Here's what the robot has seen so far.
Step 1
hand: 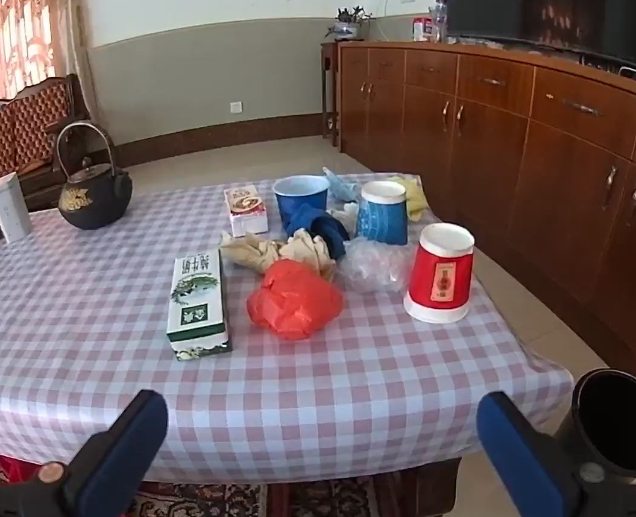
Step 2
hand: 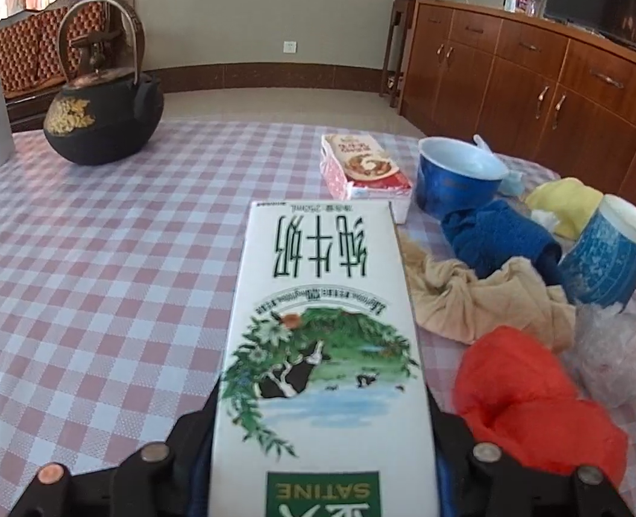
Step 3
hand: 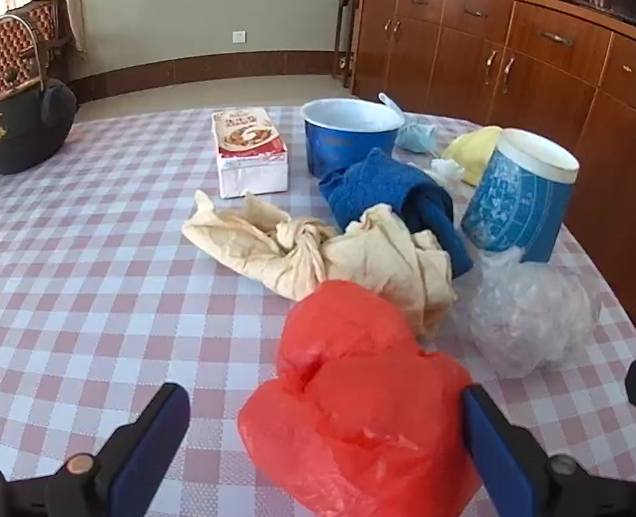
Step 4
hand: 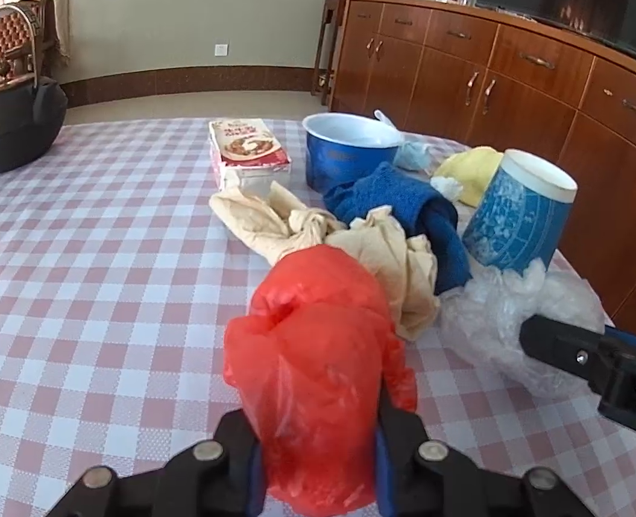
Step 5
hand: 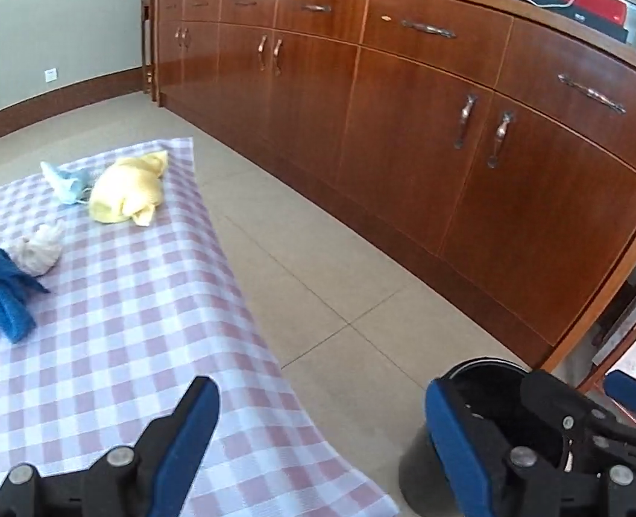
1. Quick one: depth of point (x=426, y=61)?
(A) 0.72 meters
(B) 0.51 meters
A
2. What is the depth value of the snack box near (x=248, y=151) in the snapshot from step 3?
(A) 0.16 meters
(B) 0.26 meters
B
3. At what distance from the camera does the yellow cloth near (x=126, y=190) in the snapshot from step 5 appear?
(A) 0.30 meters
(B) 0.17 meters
A
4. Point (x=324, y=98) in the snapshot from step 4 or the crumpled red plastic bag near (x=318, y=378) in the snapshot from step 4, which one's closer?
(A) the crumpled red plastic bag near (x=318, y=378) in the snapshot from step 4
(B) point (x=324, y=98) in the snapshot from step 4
A
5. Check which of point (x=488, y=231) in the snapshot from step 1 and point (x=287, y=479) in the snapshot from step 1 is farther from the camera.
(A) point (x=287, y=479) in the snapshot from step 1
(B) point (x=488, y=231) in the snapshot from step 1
B
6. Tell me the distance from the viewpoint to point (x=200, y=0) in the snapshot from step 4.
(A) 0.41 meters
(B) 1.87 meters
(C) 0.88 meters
B
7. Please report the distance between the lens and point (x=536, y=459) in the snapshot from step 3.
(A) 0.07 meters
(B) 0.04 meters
A
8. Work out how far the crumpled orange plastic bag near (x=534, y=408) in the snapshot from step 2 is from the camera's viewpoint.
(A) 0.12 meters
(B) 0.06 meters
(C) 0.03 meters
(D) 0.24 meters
A
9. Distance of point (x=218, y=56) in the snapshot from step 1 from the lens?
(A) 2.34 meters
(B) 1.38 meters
A
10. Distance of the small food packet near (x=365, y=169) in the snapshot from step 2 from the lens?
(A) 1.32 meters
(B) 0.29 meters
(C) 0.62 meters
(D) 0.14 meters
B
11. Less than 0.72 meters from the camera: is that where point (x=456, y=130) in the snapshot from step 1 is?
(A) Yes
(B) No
B
